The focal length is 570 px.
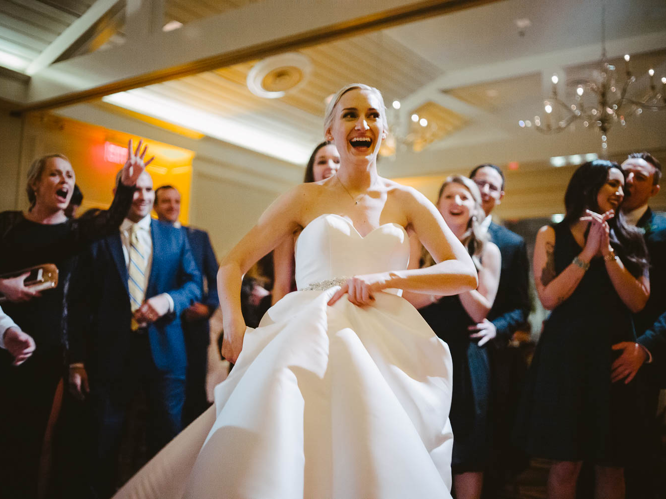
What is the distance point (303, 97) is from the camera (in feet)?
13.2

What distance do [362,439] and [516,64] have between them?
9.46ft

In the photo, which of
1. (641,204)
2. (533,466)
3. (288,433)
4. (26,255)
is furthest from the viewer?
(533,466)

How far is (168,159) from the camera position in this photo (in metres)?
3.97

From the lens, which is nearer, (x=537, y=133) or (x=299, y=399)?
(x=299, y=399)

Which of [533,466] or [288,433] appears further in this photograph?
[533,466]

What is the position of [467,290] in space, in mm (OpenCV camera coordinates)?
(454, 137, 1916)

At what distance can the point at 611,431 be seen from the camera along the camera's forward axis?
2.59 m

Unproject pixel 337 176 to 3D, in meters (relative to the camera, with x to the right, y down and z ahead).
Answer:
(0.02, -0.28, 2.13)

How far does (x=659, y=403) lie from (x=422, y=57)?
2.39 meters

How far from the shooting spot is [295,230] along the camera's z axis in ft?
6.96

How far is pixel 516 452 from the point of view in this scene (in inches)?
121

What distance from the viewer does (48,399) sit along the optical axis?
3406 millimetres

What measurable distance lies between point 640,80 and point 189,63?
2.66m

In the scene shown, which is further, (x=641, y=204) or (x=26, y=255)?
(x=26, y=255)

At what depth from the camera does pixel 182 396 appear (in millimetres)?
3761

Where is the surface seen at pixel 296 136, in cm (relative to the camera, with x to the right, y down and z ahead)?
(-26, -81, 407)

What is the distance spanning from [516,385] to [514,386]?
19 millimetres

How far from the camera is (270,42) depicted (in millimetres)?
3320

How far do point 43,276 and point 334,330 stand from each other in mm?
2414

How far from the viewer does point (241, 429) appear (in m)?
1.50

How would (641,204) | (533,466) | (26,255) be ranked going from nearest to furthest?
(641,204)
(26,255)
(533,466)

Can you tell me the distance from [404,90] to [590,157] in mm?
1362
